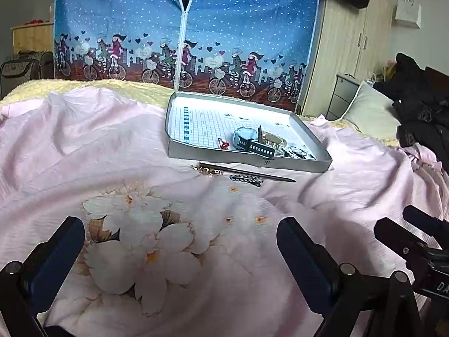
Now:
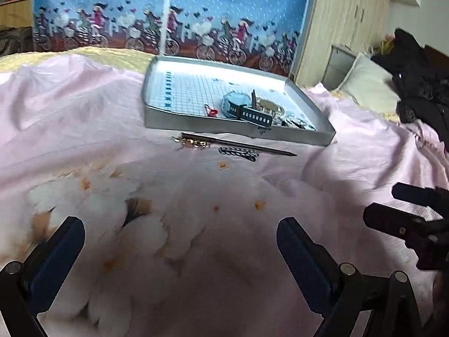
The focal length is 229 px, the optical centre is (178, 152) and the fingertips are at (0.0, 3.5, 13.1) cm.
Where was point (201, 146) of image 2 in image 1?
[215, 173]
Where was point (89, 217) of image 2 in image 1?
[133, 223]
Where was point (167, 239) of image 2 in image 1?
[192, 240]
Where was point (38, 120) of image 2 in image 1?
[79, 148]
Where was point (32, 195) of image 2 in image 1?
[85, 206]
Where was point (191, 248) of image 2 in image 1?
[210, 246]
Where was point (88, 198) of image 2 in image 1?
[131, 210]
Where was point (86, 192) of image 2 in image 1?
[129, 205]
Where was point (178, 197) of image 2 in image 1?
[199, 211]
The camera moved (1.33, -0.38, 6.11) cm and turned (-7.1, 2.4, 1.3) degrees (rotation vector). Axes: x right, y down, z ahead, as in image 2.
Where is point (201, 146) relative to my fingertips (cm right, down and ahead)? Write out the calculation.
In image 1: (215, 173)
Lens distortion: small
With the camera's turn undone = (215, 173) rotated by (7.1, -2.4, -1.3) degrees = (205, 144)
Disparity in x = 205 - 201 = 4 px, too small to triangulate
Depth ~ 30.6 cm
Right of the camera = (x - centre x) * depth / focal length = (201 - 178) * 30.6 / 229 = 3.1 cm
Down from the camera = (y - centre y) * depth / focal length = (146 - 152) * 30.6 / 229 = -0.8 cm
From the fingertips = (right, down, depth) - fingertips = (3.1, -0.8, 30.6) - (0.0, 3.5, 13.1) = (3.1, -4.3, 17.5) cm
Would closing now pinch that exact spot? no
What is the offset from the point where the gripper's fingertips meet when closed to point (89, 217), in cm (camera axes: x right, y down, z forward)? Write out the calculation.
In image 1: (133, 223)
Lens distortion: too large to triangulate
Depth ~ 14.7 cm
Right of the camera ~ -6.2 cm
Down from the camera ~ 4.5 cm
From the fingertips = (right, down, depth) - fingertips = (-6.2, 4.5, 14.7) - (0.0, 3.5, 13.1) = (-6.2, 1.0, 1.6) cm
Would closing now pinch that exact spot? no
